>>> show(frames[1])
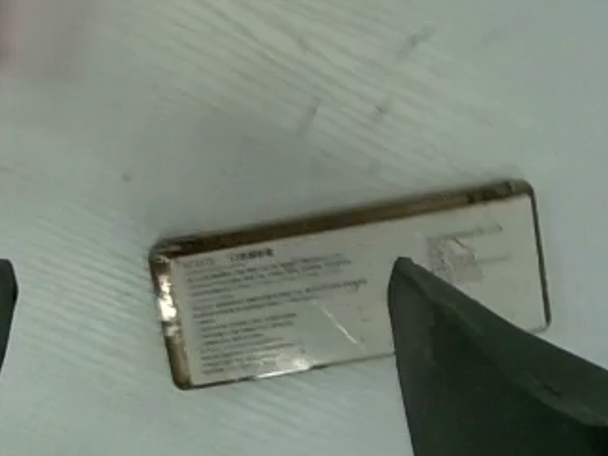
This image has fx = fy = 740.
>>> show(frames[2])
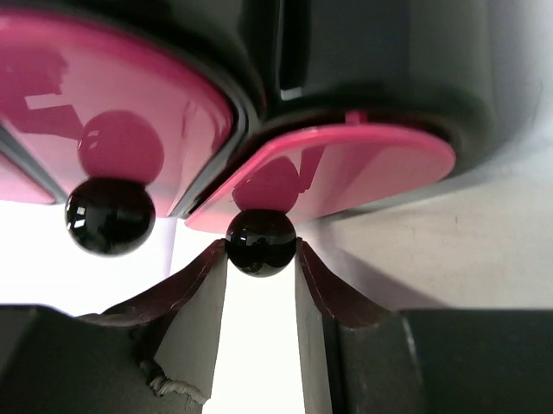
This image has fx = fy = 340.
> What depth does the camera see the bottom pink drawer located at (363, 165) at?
8.1 cm
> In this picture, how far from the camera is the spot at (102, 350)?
4.7 cm
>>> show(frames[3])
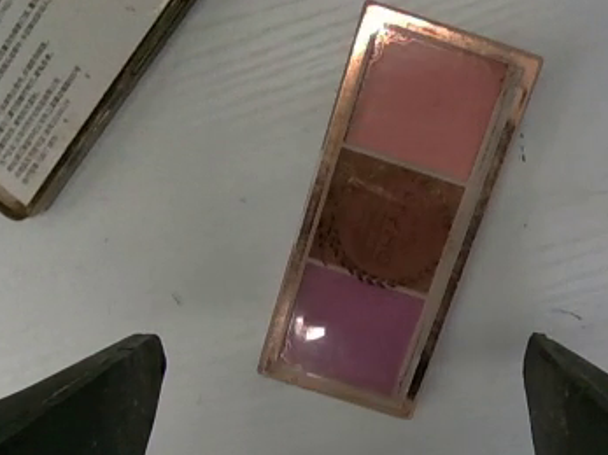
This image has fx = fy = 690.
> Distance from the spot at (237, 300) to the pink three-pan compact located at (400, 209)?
5.6 cm
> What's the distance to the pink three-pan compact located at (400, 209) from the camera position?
18.2 cm
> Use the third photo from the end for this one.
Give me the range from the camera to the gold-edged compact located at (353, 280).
24.8 cm
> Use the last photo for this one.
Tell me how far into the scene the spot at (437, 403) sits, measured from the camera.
20.0 cm
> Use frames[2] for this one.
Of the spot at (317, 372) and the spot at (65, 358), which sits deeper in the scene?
the spot at (317, 372)
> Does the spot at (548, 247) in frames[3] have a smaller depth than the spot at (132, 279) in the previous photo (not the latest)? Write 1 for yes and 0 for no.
1
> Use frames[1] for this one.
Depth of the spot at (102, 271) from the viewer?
25.5 cm
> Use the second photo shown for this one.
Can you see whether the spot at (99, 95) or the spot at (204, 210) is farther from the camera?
the spot at (204, 210)
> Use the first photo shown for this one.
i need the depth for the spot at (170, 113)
24.6 cm
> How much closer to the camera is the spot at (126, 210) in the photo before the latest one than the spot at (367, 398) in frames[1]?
15.4 cm
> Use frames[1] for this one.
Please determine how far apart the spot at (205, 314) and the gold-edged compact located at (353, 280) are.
5.1 cm
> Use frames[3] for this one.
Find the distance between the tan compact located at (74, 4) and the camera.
17.9 cm
